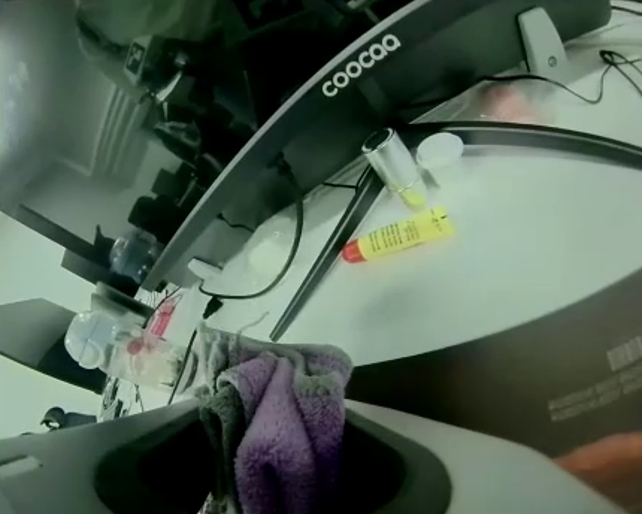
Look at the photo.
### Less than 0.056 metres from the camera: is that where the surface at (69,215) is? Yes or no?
No

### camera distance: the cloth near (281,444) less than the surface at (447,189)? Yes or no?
Yes

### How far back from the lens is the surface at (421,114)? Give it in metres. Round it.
Approx. 0.20 metres

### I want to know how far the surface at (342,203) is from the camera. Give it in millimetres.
Approx. 242 millimetres

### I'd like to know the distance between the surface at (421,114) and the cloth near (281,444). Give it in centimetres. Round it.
Approx. 27 centimetres

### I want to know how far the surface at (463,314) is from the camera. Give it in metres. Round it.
Approx. 0.12 metres

